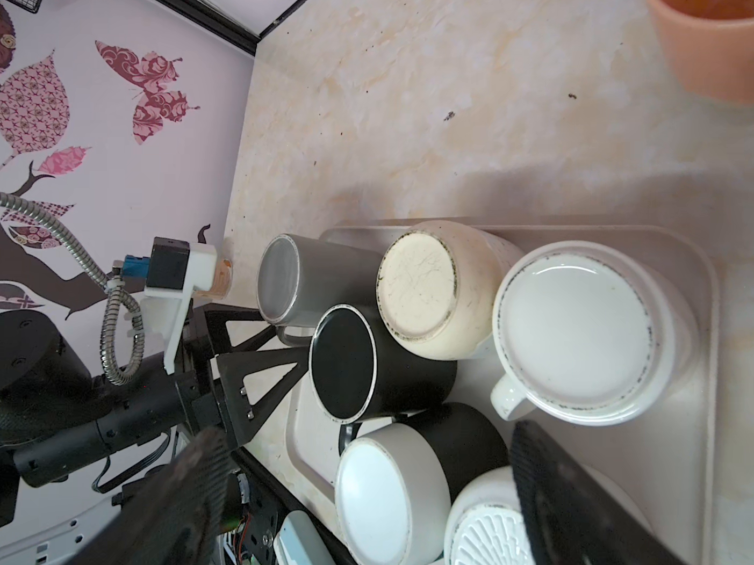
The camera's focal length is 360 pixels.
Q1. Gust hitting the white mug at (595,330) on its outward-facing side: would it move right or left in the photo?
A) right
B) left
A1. B

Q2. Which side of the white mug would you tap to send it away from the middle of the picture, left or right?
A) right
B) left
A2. B

